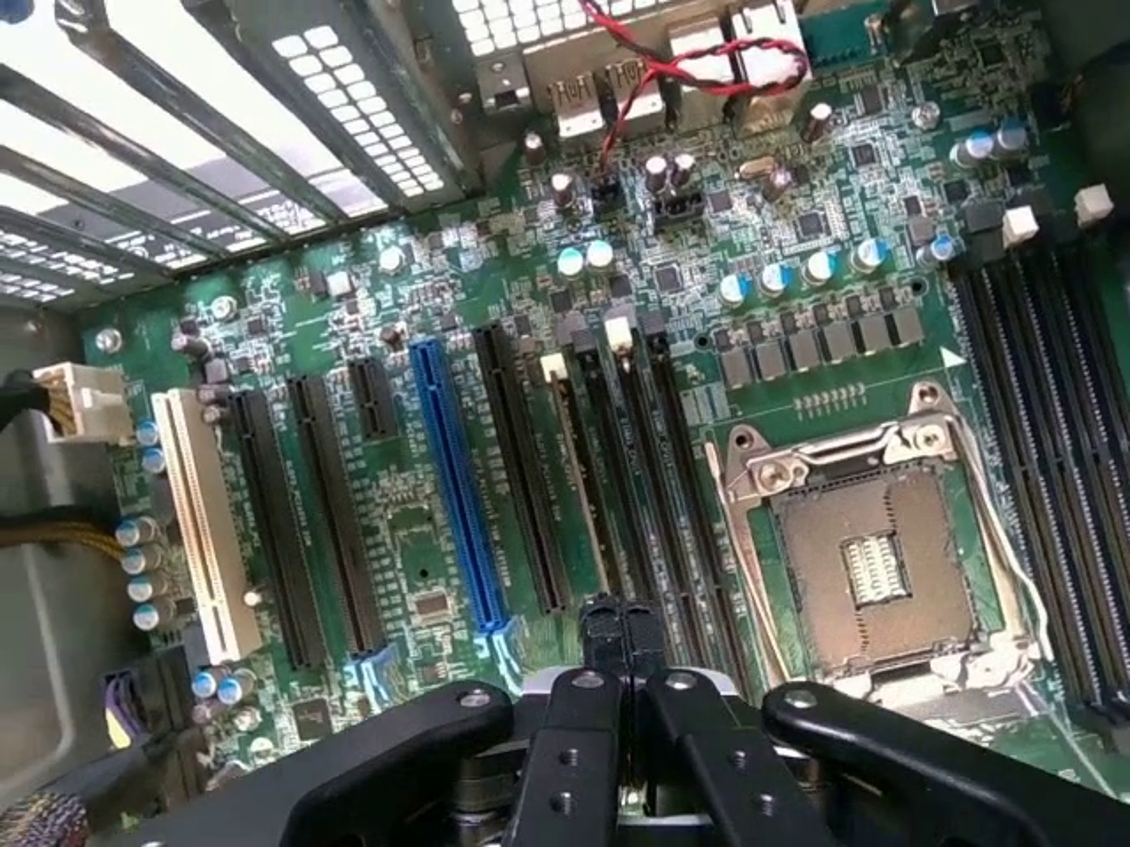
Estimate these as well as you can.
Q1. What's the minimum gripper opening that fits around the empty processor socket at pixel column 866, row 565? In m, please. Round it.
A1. 0.05 m

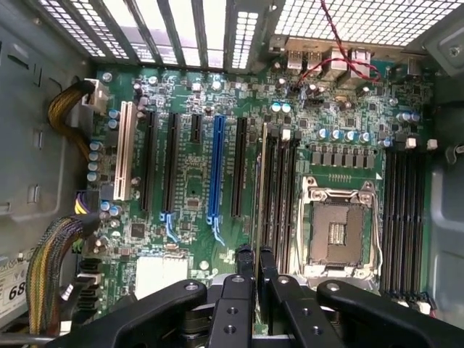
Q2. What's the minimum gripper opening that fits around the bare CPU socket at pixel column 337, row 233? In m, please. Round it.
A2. 0.05 m

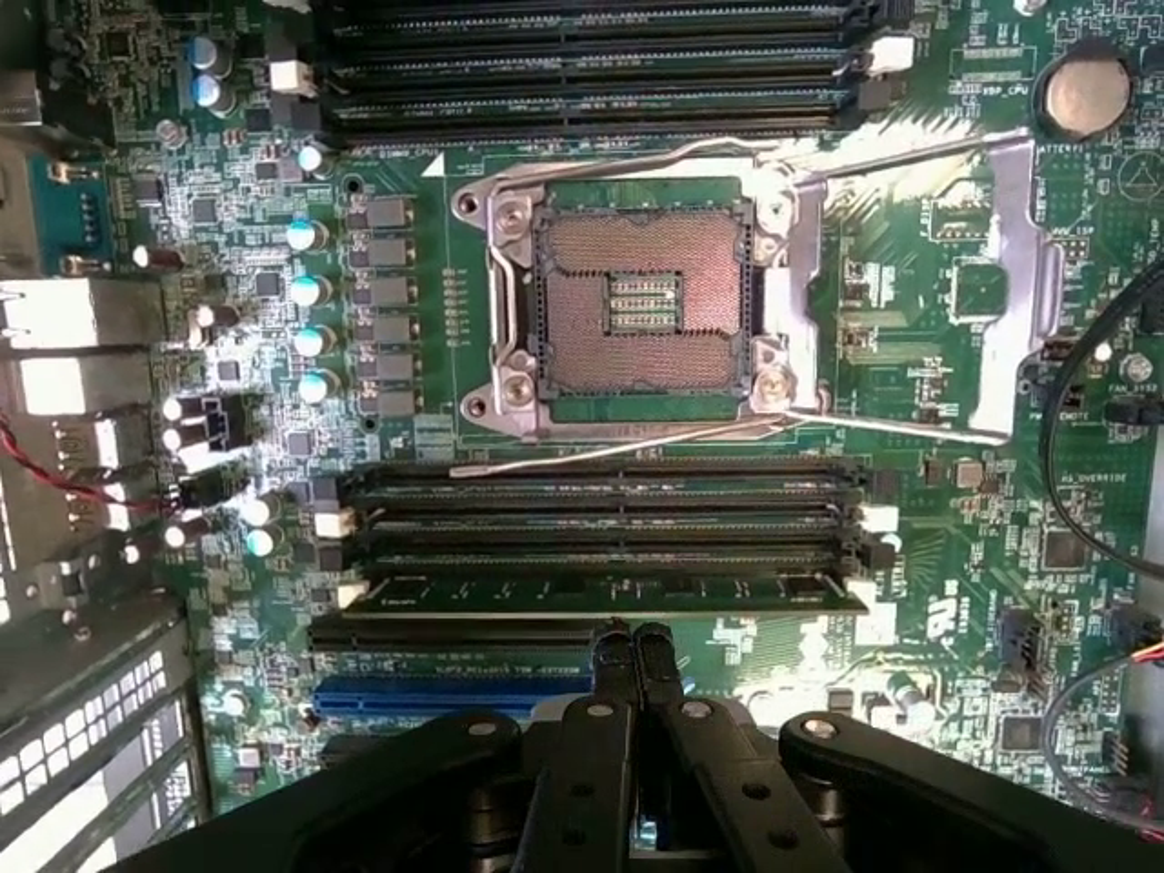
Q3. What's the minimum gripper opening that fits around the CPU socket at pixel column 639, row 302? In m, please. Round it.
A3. 0.06 m

